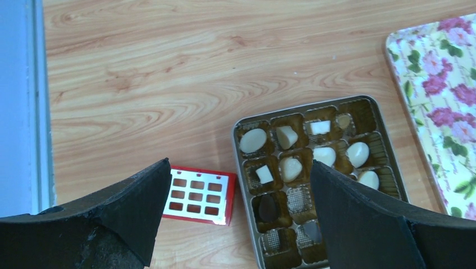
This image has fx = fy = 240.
How far would my fingertips travel in a straight line to get to the glossy floral tray near (431, 47)? Reply in plain English.
Answer:
Close to 38.9 cm.
